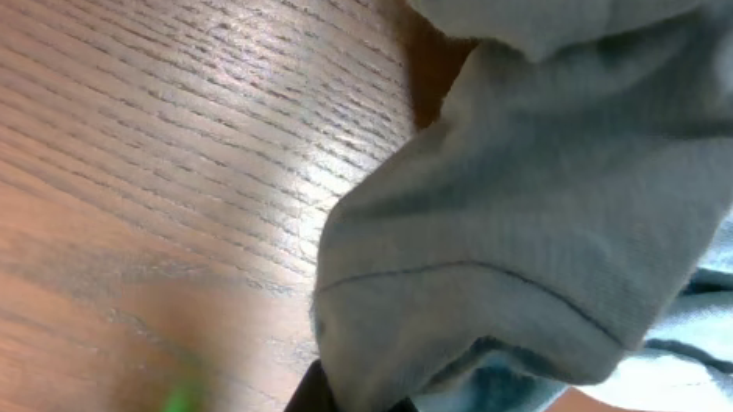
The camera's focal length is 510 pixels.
Tell me which of the surface at (523, 3) and the surface at (122, 295) is more distant from the lens.
[A] the surface at (523, 3) [B] the surface at (122, 295)
[B]
Tell me which of the surface at (336, 61) and the surface at (158, 330) is more distant from the lens.
[A] the surface at (336, 61) [B] the surface at (158, 330)
[B]
Tell me which of the surface at (301, 305) and the surface at (526, 56) is more distant from the lens.
[A] the surface at (526, 56) [B] the surface at (301, 305)
[B]
